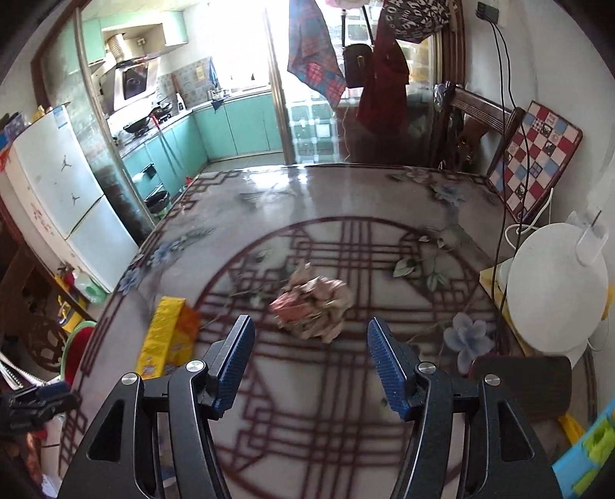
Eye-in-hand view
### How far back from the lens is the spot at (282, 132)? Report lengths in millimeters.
978mm

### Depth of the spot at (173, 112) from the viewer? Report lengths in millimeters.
2009mm

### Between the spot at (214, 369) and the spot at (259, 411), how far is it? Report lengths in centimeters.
18.9cm

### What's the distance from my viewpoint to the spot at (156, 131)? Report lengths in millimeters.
1630mm

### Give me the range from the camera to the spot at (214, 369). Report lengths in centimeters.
7.4cm

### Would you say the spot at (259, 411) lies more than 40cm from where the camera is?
nope

